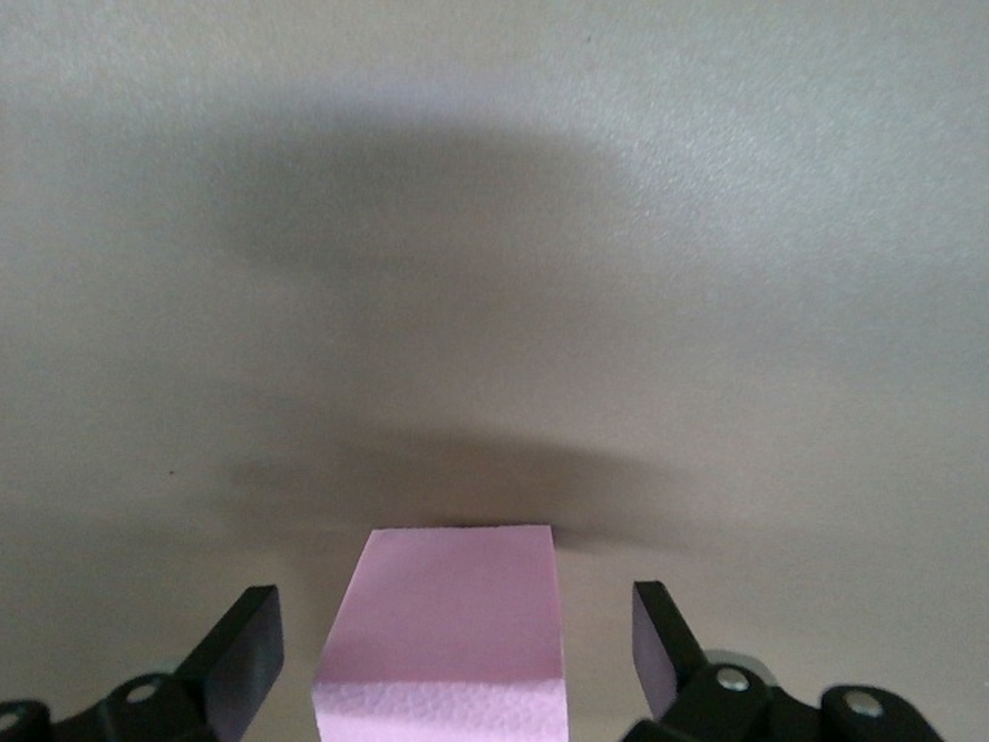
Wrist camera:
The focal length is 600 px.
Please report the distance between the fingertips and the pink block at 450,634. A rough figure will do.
2 cm
